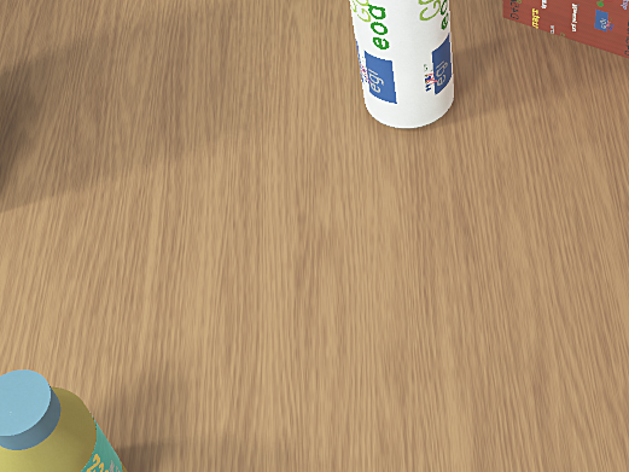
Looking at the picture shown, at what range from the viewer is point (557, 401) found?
522 millimetres

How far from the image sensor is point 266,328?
0.57m

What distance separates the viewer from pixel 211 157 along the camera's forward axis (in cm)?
64.5

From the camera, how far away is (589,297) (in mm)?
553

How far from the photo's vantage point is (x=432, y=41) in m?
0.58

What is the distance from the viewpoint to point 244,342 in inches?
22.29

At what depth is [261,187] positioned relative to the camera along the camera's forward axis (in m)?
0.63

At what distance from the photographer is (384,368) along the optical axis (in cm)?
54.5

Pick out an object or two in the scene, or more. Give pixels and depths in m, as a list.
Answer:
- bottle (53, 456): 0.460 m
- can (400, 6): 0.557 m
